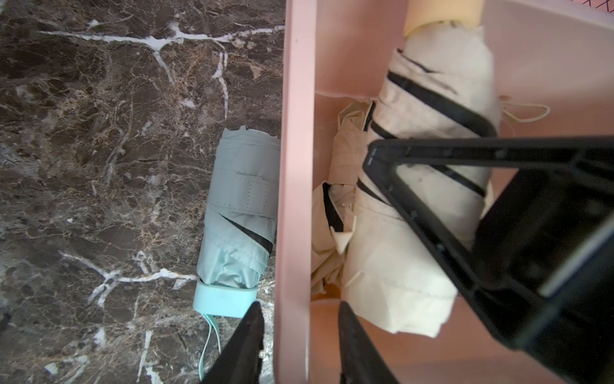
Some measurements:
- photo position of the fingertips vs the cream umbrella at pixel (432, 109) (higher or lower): lower
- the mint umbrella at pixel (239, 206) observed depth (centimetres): 18
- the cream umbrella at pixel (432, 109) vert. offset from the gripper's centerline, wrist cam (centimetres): 8 up
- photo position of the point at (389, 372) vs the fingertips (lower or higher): lower
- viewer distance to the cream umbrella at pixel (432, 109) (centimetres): 9
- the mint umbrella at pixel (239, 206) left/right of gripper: left
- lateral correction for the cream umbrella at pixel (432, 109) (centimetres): 6 to the right
